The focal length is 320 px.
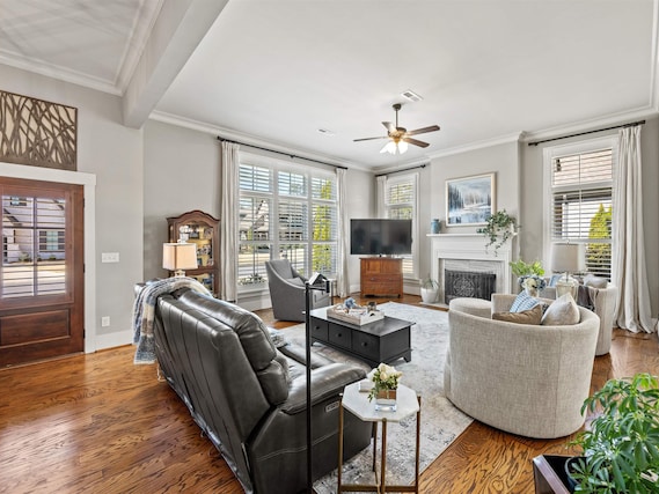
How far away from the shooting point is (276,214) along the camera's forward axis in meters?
6.12

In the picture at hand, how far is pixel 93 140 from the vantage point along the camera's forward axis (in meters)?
3.88

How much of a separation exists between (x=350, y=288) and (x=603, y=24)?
5.89 metres

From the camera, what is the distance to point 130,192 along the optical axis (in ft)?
13.6

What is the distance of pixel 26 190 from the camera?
346 cm

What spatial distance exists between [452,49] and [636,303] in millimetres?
4293

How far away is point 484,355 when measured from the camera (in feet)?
6.84

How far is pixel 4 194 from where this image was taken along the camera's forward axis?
335cm

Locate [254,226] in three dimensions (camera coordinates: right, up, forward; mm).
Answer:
(-1353, 380, 5835)

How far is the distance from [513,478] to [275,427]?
1.34m

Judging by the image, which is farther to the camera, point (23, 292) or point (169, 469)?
point (23, 292)

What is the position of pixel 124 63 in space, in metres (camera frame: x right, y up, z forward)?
(-2.17, 1.96, 3.48)

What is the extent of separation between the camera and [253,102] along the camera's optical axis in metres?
4.25

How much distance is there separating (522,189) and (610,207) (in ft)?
4.11

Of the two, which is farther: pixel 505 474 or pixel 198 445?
pixel 198 445

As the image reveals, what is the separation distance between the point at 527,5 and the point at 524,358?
2655 millimetres

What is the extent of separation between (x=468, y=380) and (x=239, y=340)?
1673 millimetres

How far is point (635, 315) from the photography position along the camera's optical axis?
4.24 m

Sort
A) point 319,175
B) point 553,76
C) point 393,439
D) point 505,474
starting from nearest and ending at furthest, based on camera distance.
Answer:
point 505,474, point 393,439, point 553,76, point 319,175

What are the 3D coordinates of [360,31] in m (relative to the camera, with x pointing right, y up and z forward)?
(0.28, 1.89, 2.78)

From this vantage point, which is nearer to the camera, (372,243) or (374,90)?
(374,90)

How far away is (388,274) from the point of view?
677 centimetres

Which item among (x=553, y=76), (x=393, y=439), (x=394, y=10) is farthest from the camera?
(x=553, y=76)
